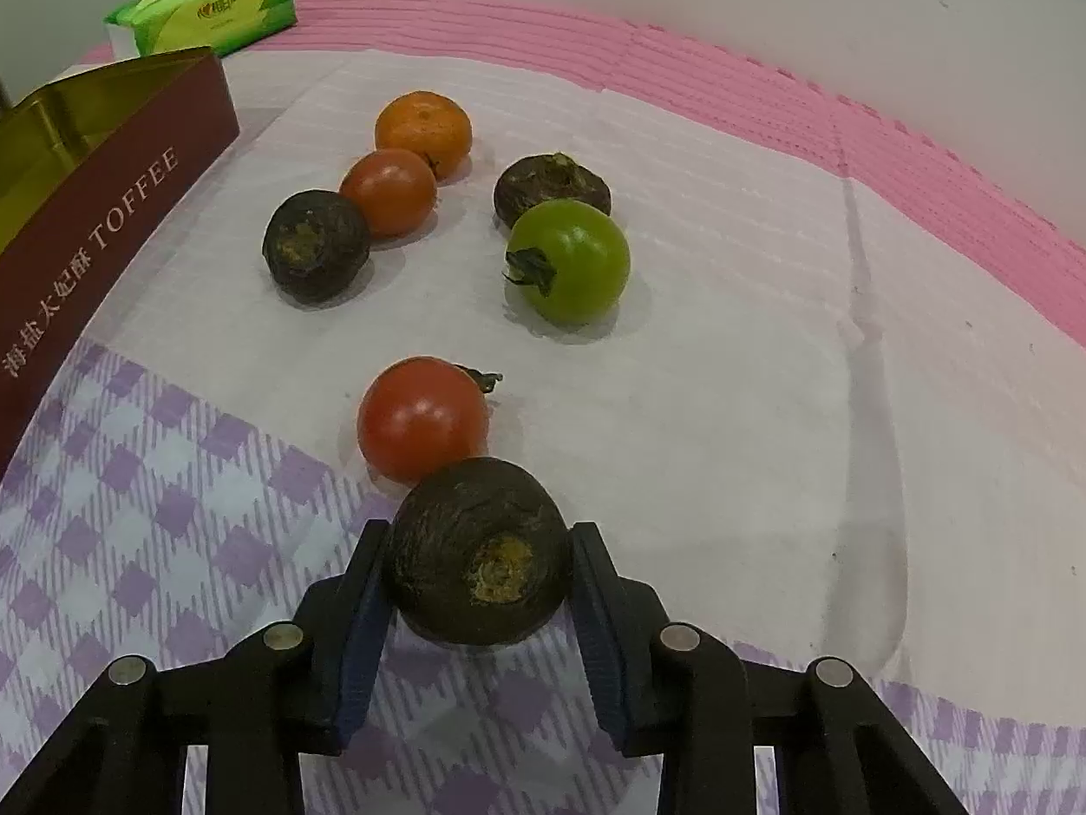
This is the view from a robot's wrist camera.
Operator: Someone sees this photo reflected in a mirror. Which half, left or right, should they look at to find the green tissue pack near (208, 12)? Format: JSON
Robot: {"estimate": "right"}
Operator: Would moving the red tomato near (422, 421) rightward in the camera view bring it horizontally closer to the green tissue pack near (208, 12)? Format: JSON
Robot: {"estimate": "no"}
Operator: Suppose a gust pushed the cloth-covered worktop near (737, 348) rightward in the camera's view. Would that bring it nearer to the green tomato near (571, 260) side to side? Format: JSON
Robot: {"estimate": "no"}
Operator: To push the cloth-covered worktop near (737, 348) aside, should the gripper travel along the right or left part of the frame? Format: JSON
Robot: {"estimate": "right"}
